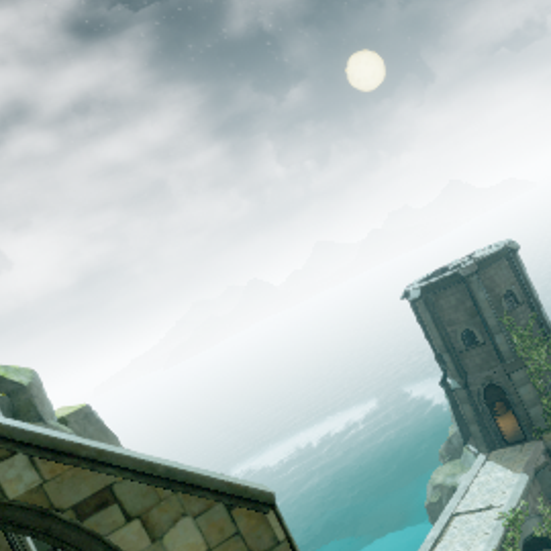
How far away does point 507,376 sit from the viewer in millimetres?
33069

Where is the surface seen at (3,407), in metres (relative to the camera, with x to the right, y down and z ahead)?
(-7.69, 3.90, 20.91)

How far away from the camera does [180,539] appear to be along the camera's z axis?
1037 cm

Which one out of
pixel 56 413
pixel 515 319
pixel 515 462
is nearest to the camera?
pixel 56 413

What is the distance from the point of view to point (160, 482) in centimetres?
1040

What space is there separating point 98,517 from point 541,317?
29303 millimetres

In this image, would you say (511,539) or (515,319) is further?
(515,319)

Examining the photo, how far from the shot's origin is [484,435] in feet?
112

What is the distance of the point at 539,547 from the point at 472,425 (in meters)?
7.06

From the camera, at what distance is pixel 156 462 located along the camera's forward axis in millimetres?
10388

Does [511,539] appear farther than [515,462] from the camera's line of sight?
No

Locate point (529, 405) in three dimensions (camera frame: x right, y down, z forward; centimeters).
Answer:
(1339, 686, 3233)

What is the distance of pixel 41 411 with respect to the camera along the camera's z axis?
21.6 meters

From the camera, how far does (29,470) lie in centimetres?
1007

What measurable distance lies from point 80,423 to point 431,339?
829 inches

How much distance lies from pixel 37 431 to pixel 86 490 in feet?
3.65

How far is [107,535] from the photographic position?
33.3 ft

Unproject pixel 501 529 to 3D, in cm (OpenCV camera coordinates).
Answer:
(938, 1052, 2568)

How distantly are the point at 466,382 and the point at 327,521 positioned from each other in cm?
3528

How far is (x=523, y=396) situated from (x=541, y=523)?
6675 millimetres

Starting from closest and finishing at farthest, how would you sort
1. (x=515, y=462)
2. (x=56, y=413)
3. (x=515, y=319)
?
(x=56, y=413) → (x=515, y=462) → (x=515, y=319)

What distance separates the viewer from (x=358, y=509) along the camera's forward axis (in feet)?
206
